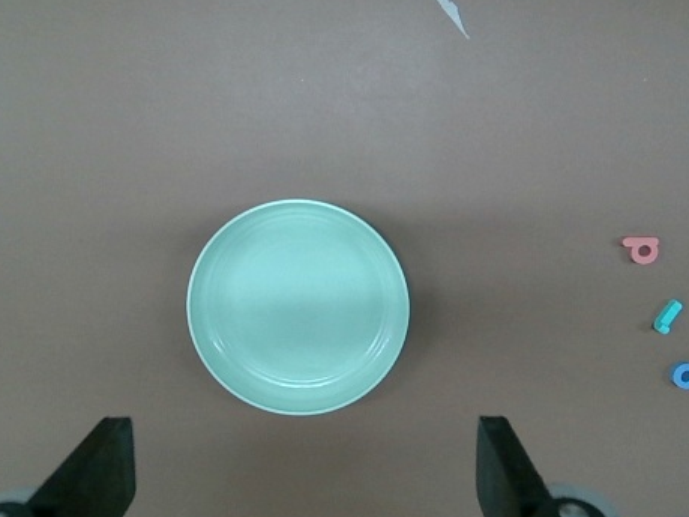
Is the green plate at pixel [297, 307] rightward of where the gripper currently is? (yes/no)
No
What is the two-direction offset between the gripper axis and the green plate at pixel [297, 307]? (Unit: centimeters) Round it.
left: 3 and down: 6
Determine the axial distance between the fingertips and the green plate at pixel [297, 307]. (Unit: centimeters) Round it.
37
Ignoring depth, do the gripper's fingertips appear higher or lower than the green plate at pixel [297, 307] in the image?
Lower
